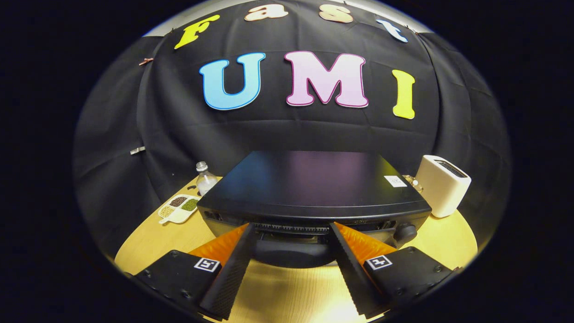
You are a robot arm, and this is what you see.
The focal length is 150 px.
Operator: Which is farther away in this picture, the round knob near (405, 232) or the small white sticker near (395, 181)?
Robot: the small white sticker
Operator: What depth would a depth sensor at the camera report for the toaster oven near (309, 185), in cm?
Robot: ~20.7 cm
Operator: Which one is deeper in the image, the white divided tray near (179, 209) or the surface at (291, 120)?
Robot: the surface at (291, 120)
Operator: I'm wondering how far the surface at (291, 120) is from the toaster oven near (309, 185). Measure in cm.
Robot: ~47.8 cm
